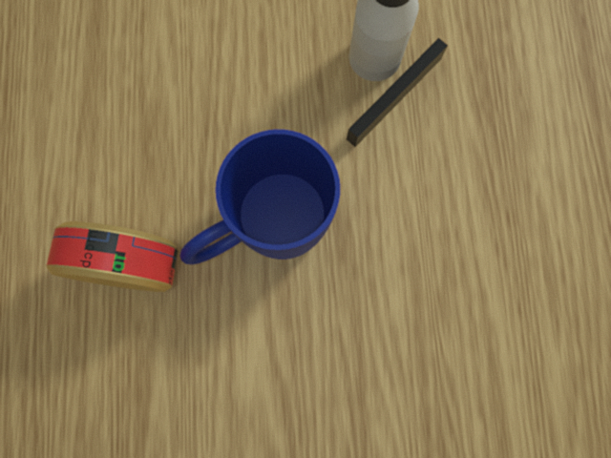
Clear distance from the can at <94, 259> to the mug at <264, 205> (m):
0.005
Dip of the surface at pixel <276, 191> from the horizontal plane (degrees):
0
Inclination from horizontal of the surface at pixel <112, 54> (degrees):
0
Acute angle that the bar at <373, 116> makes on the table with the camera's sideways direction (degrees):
47
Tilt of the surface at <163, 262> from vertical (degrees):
21
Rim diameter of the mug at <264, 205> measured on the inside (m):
0.076
